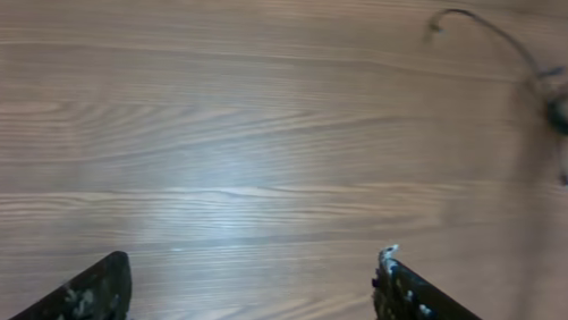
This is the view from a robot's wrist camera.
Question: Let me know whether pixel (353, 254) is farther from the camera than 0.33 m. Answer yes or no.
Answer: Yes.

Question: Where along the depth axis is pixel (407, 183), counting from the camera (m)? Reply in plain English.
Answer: Roughly 0.640 m from the viewpoint.

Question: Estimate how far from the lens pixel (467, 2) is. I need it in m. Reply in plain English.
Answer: Roughly 0.786 m.

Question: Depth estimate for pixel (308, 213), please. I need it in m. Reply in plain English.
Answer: Maybe 0.568 m.

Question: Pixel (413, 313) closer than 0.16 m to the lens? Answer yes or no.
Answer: Yes.

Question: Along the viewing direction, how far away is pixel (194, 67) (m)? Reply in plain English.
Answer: The camera is 0.555 m from pixel (194, 67).

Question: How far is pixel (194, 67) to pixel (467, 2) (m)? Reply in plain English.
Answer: The distance is about 0.605 m.

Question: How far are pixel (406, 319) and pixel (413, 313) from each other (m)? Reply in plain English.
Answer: approx 0.005 m

